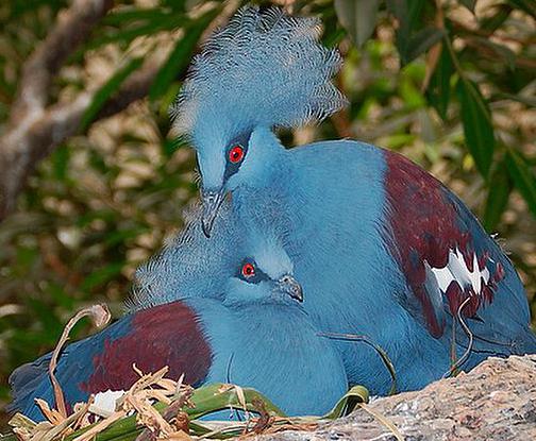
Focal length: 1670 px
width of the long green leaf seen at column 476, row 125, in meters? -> about 0.03 meters
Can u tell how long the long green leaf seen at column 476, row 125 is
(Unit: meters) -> about 0.11 meters
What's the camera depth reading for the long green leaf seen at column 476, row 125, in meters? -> about 1.80 meters
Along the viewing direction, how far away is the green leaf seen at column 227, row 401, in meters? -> about 1.17 meters
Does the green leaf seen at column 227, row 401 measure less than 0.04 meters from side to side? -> yes
